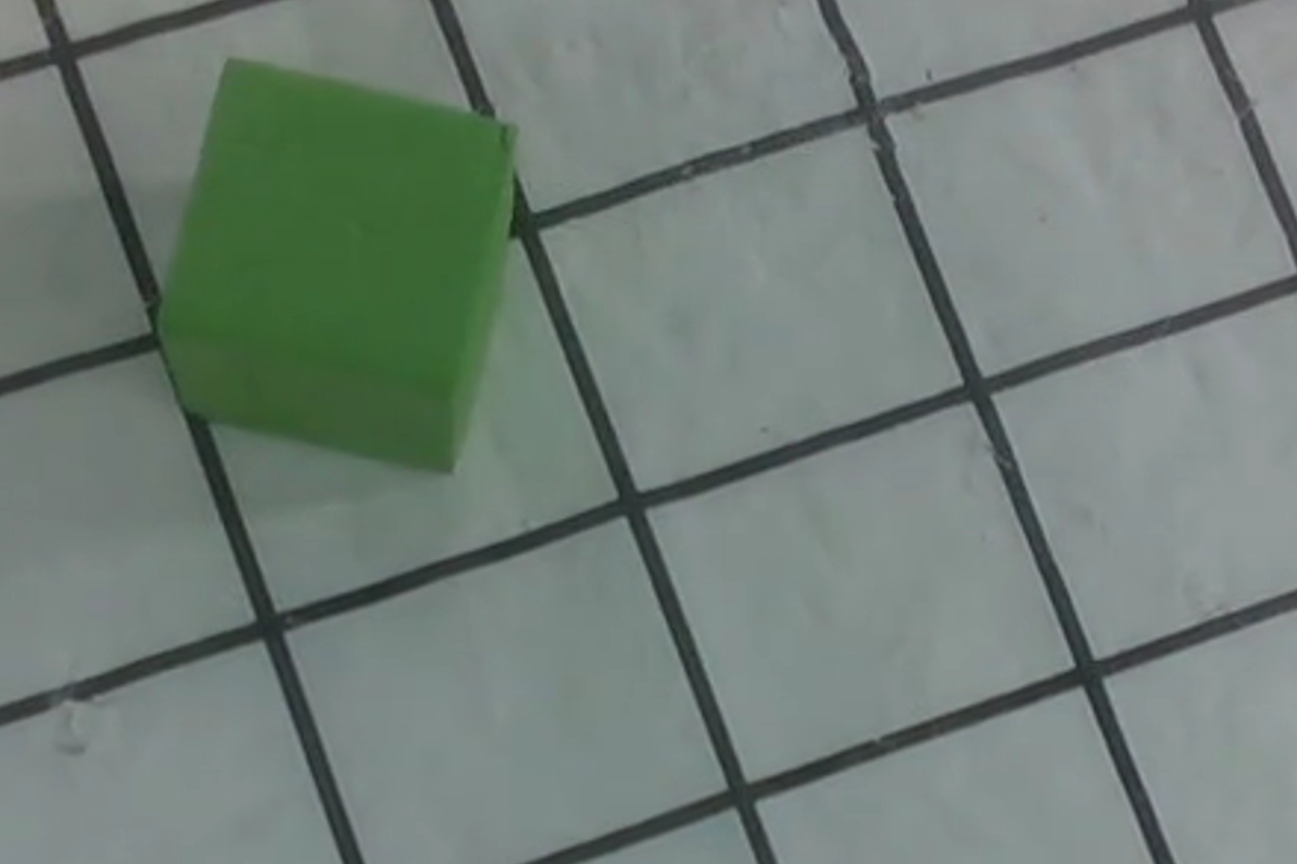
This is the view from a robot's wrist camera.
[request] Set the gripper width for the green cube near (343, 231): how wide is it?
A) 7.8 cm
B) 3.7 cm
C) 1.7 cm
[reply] B) 3.7 cm
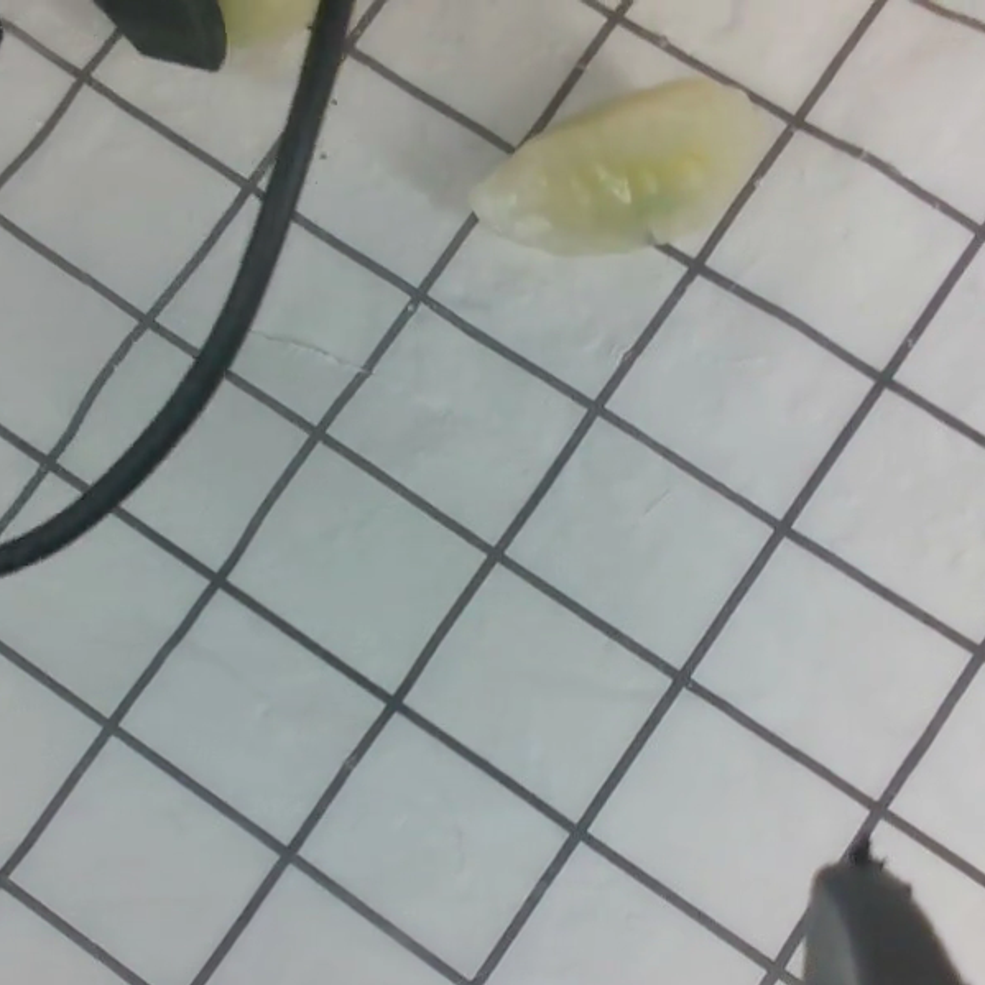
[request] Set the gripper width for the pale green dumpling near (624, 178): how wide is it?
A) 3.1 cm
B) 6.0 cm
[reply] A) 3.1 cm
